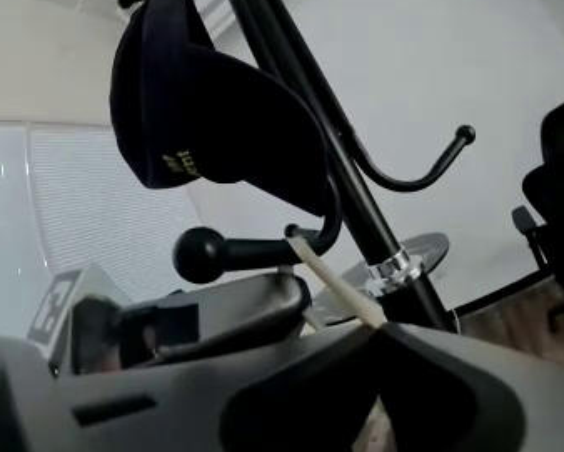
What's the camera's distance to the rack pole seen at (336, 159) in metres? Format: JSON
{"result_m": 0.18}
Who's farther from the camera here, the surface at (466, 262) or the surface at (186, 215)? Format: JSON
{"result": "surface at (186, 215)"}
depth of the surface at (381, 292)
Answer in metres. Format: JSON
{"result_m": 0.18}
Which is closer to where the photo was taken from, the surface at (344, 262) or the surface at (444, 207)? Format: JSON
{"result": "surface at (444, 207)"}
Would you say the surface at (463, 199) lies more than 0.5 m from where the camera is? Format: JSON
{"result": true}
How much distance lies between the rack pole seen at (336, 159) and the surface at (381, 292), point to point in metres? Format: JSON
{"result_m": 0.11}
